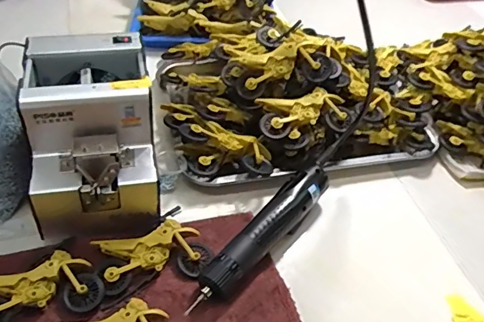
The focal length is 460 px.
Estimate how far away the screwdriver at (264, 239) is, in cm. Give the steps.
Edge pixels: (324, 171), (185, 315)
True size parallel to the image plane ≈ 21.1 cm
Size in the image = √((324 - 185)² + (315 - 171)²) = 200 px
Distance from the camera = focal length · true size / size in the image = 460 · 21.1 / 200 = 48.5 cm
